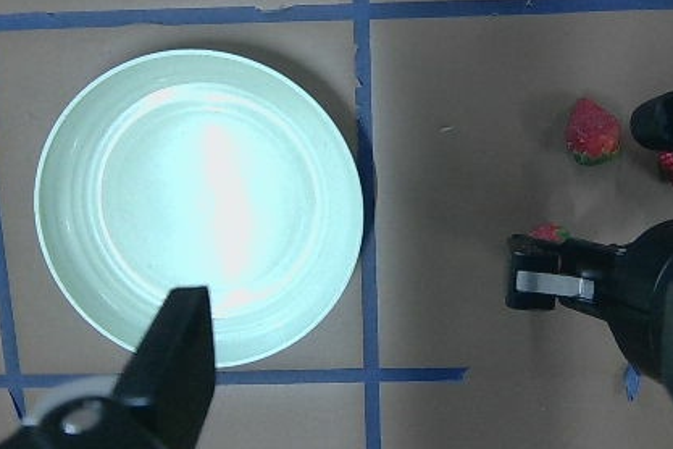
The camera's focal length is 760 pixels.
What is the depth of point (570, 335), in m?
0.49
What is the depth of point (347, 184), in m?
0.45
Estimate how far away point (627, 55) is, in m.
0.45
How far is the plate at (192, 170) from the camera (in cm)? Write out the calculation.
Actual size ≈ 19.6 cm
Opposite edges: (38, 176), (360, 233)
Apparent size = √((360 − 38)² + (233 − 176)²) = 327 px
Distance from the camera = focal length × actual size / apparent size = 760 × 19.6 / 327 = 45.6 cm
